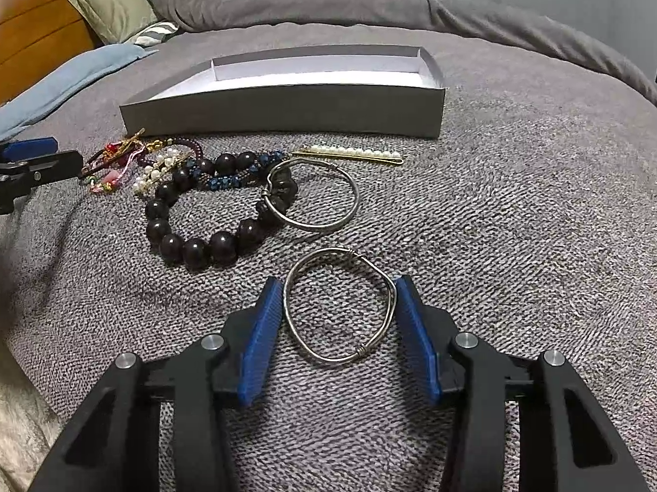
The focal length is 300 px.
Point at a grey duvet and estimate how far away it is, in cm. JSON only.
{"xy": [562, 216], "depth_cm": 13.3}
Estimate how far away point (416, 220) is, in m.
0.138
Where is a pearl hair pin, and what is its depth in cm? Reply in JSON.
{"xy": [393, 158], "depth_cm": 17.6}
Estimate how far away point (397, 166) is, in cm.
17.4
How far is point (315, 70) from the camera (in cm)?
35.6
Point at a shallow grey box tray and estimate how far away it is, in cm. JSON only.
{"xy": [325, 87], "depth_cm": 19.0}
